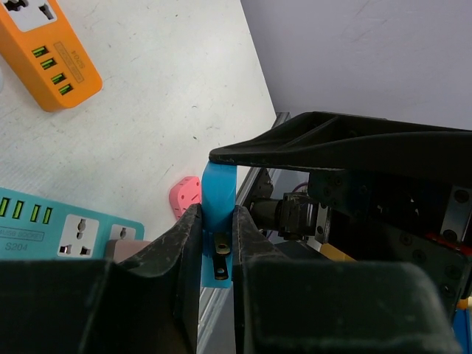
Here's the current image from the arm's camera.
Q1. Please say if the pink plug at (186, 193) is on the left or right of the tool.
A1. Left

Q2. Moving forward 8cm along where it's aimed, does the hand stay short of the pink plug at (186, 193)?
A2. Yes

